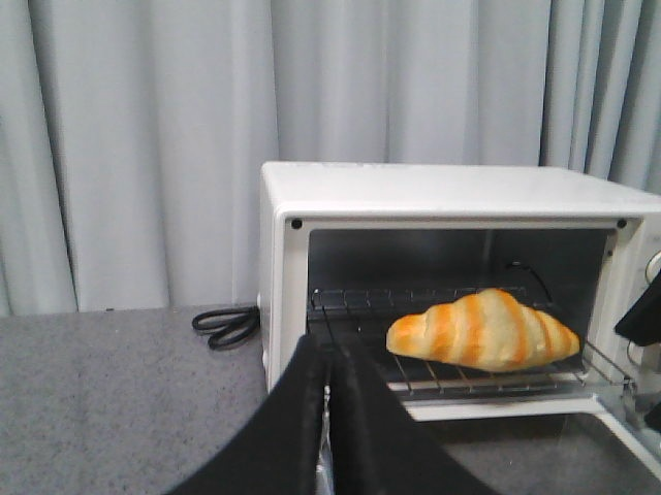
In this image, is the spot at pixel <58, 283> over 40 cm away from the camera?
Yes
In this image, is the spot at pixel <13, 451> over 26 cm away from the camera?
Yes
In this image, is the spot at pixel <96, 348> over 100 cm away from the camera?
No
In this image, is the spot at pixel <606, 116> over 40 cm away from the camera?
Yes
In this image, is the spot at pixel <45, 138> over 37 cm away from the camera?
Yes
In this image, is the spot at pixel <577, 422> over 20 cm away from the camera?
Yes
